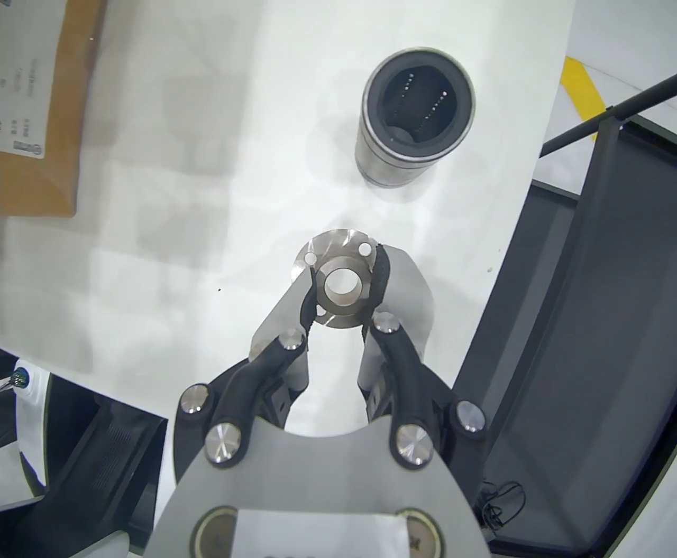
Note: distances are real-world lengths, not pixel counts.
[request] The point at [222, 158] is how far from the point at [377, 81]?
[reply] My estimate is 130 mm.
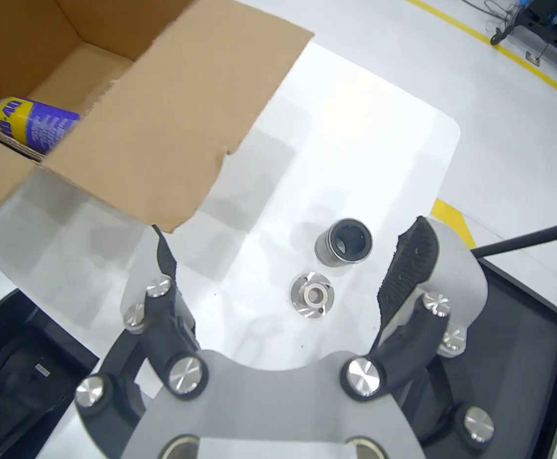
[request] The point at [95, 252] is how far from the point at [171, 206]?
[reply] My estimate is 230 mm.
